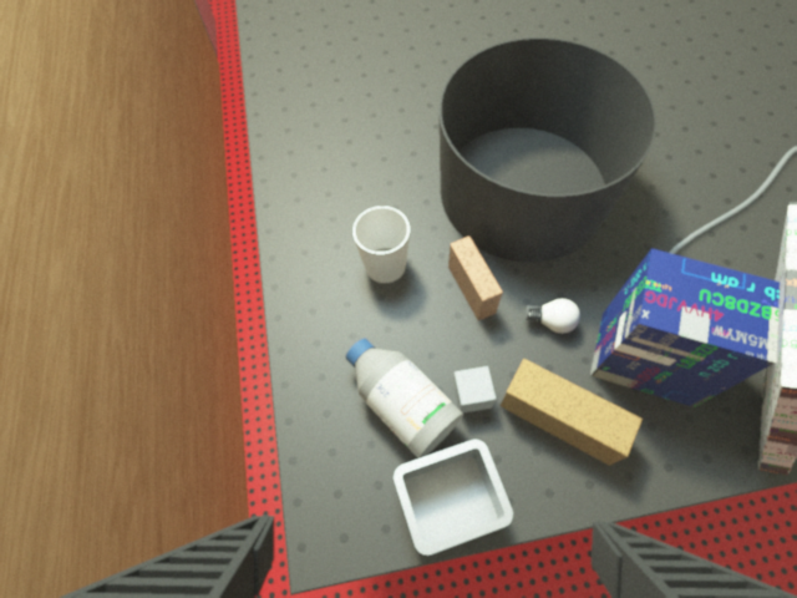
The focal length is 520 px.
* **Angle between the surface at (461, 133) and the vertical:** 3°
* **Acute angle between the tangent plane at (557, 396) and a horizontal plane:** 0°
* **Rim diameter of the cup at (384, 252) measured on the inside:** 2.2in
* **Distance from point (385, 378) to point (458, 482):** 4.9in
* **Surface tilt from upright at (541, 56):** 2°
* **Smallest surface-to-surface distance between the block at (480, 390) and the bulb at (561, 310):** 2.9in
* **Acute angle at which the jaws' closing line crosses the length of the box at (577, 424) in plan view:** 30°
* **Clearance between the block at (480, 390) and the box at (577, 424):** 0.3in
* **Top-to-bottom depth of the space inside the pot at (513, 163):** 5.2in
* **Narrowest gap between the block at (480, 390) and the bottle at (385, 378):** 0.2in
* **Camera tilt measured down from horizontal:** 64°
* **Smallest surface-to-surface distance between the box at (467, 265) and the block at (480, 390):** 2.5in
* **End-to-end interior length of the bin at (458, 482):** 2.9in
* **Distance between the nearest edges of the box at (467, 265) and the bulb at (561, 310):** 1.2in
